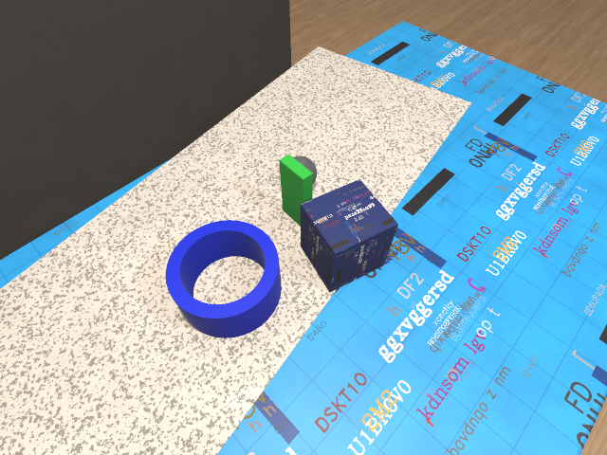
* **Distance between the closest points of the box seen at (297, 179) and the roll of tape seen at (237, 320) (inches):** 2.1 in
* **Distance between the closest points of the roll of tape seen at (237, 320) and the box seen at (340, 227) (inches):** 1.3 in
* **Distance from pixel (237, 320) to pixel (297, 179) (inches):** 5.6 in
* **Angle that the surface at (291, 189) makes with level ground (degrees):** 90°
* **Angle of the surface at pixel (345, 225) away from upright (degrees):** 90°
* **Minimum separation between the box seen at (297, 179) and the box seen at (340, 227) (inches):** 0.8 in
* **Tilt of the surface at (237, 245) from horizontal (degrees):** 90°
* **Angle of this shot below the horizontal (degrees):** 54°
